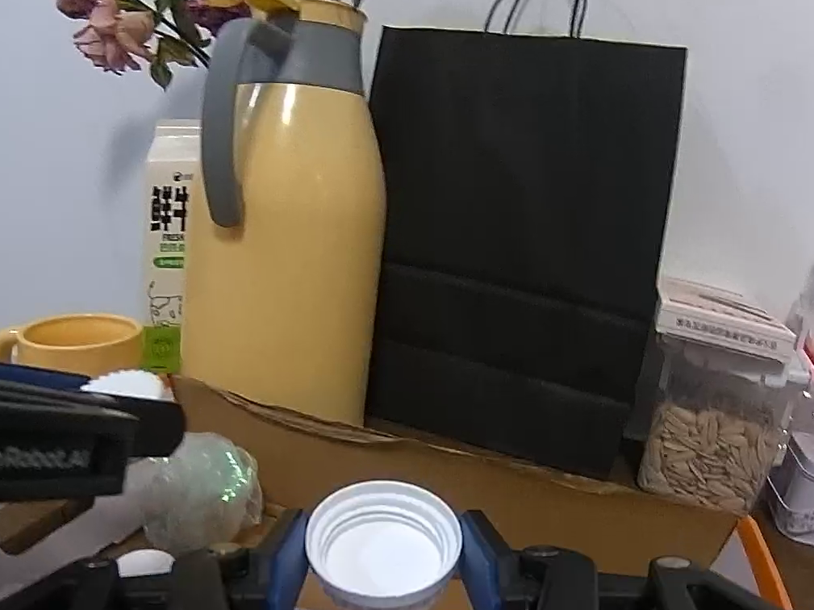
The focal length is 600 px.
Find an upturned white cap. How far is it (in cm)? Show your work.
Pixel: (384, 537)
Opposite edges: (318, 506), (444, 588)
Size in pixels = √((444 − 318)² + (588 − 506)²) = 150 px
Physical size ≈ 3.5 cm
Depth = focal length × physical size ÷ size in pixels = 600 × 3.5 ÷ 150 = 14.0 cm
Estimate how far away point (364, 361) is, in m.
0.423
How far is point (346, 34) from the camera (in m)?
0.347
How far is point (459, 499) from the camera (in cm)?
29.6
